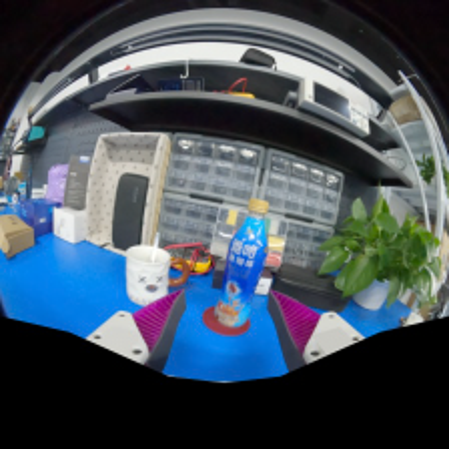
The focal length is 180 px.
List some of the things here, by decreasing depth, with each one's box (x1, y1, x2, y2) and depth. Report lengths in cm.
- clear plastic drawer cabinet: [158, 192, 220, 247], 51.6 cm
- clear plastic drawer cabinet: [259, 150, 345, 224], 49.1 cm
- clear plastic drawer cabinet: [164, 134, 265, 204], 49.0 cm
- black speaker: [112, 174, 148, 251], 41.2 cm
- red round coaster: [202, 307, 251, 337], 28.2 cm
- white mug: [126, 245, 190, 307], 25.3 cm
- blue plastic bottle: [214, 198, 269, 327], 23.7 cm

